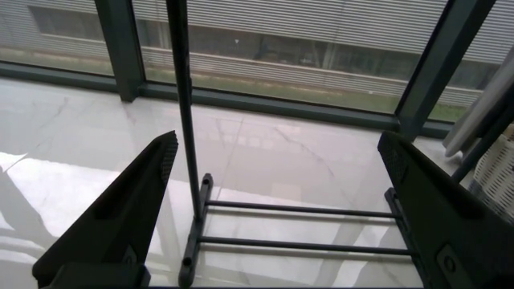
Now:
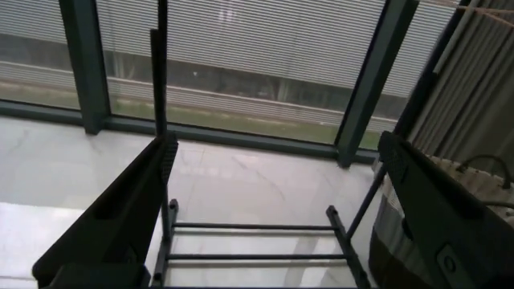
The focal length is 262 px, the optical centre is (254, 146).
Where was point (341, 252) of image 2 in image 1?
[405, 247]
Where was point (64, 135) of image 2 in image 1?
[100, 102]
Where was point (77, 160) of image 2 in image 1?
[111, 129]
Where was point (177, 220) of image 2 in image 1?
[211, 197]
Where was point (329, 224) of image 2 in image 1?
[389, 211]
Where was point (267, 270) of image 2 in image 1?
[312, 262]
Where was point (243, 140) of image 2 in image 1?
[287, 108]
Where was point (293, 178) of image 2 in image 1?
[344, 153]
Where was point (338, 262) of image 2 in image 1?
[400, 257]
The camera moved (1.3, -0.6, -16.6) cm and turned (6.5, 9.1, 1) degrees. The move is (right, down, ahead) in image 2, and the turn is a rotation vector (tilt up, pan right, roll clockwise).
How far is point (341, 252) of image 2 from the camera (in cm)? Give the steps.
In image 1: (405, 247)
Lens distortion: small
Corrected for the turn = (405, 247) rotated by (-6.5, -9.1, -1) degrees = (361, 271)
Shift in x = 361 - 341 = 20 px
Pixels from centre = 361 - 254 = 107 px
Depth = (focal length × move right - pixels from centre × move ahead) / shift = (262 × 1.3 - 107 × (-16.6)) / 20 = (340.6 - (-1776.2)) / 20 = 2116.8 / 20 = 105.8 cm
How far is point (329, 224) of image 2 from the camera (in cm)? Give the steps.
In image 1: (389, 211)
Lens distortion: small
Corrected for the turn = (389, 211) rotated by (-6.5, -9.1, -1) degrees = (345, 236)
Shift in x = 345 - 329 = 16 px
Pixels from centre = 345 - 254 = 91 px
Depth = (focal length × move right - pixels from centre × move ahead) / shift = (262 × 1.3 - 91 × (-16.6)) / 16 = (340.6 - (-1510.6)) / 16 = 1851.2 / 16 = 115.7 cm
